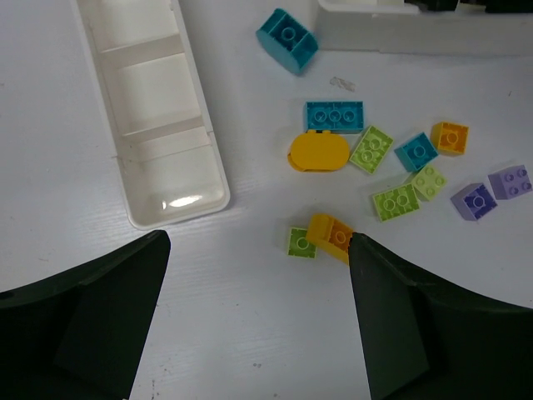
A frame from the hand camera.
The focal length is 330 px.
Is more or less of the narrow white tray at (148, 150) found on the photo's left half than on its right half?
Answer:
more
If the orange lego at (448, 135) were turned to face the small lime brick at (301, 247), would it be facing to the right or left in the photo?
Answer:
left
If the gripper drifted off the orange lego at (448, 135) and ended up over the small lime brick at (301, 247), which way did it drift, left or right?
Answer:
left
